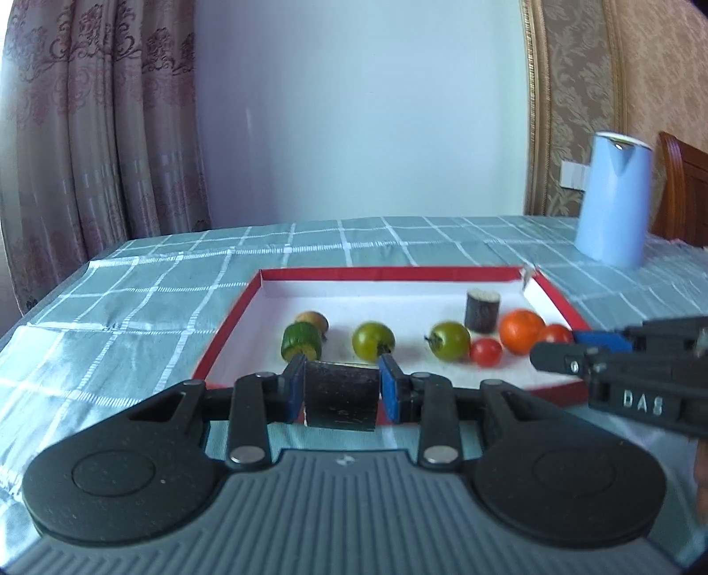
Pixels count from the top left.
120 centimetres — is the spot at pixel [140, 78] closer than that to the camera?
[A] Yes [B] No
[A] Yes
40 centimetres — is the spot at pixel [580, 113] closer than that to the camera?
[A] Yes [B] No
[B] No
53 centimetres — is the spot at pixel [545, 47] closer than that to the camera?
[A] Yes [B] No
[B] No
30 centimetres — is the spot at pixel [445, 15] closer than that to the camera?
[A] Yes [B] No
[B] No
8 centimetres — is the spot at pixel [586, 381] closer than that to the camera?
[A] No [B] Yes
[A] No
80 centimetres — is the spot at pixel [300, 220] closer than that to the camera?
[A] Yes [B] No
[B] No
